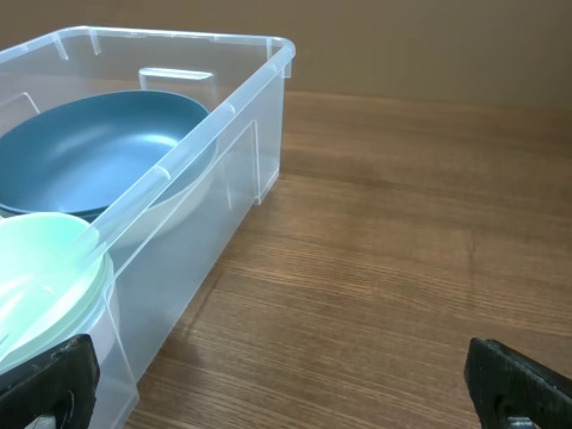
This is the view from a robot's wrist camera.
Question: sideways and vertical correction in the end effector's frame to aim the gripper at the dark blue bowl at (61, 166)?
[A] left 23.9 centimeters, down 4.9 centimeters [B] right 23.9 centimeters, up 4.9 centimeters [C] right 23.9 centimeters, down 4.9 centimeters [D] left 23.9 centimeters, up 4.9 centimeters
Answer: [A] left 23.9 centimeters, down 4.9 centimeters

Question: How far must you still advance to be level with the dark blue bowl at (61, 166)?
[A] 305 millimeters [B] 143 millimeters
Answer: [A] 305 millimeters

